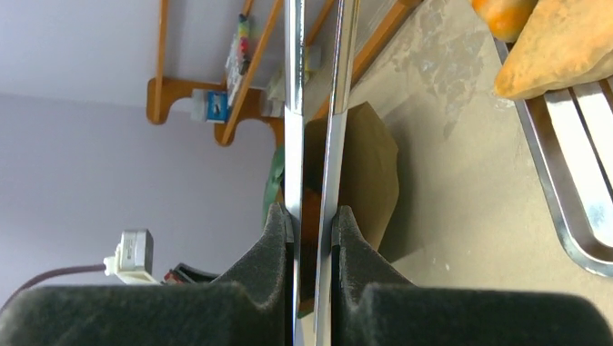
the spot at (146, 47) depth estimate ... 74.9 centimeters.
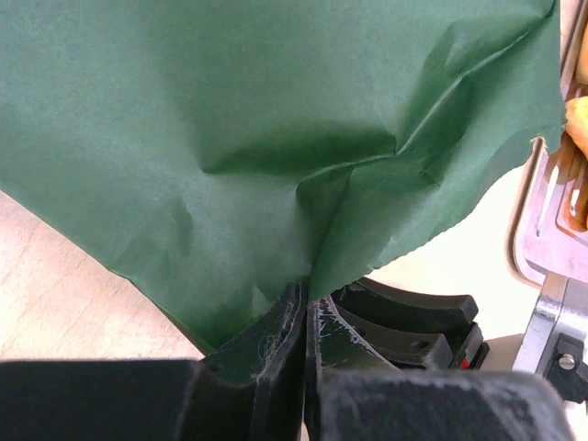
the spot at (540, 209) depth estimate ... 37.3 centimeters.
